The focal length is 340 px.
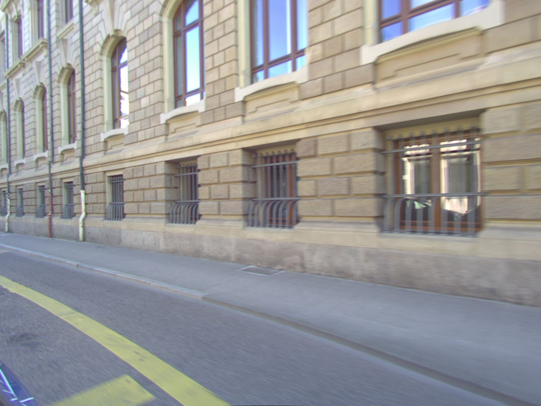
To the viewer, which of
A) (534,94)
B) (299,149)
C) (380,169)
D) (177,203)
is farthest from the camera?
(177,203)

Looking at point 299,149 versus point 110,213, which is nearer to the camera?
point 299,149

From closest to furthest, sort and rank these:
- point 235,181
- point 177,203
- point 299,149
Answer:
point 299,149 < point 235,181 < point 177,203

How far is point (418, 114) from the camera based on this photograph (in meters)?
5.39

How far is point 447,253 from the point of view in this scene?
16.7ft

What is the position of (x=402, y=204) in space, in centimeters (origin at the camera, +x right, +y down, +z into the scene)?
(226, 2, 580)

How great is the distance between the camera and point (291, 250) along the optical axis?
684cm

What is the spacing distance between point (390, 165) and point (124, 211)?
892 centimetres

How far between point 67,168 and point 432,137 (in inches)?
567

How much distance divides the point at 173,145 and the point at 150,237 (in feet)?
9.51

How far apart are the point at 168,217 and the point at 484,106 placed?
27.1 ft

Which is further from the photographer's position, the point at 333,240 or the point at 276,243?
the point at 276,243

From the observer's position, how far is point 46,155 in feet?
54.1

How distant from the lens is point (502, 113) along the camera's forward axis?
4.64m

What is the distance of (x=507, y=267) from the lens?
4.61 metres

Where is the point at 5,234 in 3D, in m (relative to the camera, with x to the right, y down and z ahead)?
(-15.96, 1.84, 20.18)

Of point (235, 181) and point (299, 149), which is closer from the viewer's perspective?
point (299, 149)

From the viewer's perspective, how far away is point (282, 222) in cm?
812

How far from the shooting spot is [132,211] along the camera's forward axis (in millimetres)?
11145

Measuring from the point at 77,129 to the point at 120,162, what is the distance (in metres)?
6.63

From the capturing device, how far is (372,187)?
5866mm

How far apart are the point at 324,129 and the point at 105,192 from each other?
9589mm

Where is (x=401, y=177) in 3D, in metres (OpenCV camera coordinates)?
(2.43, -0.46, 6.30)
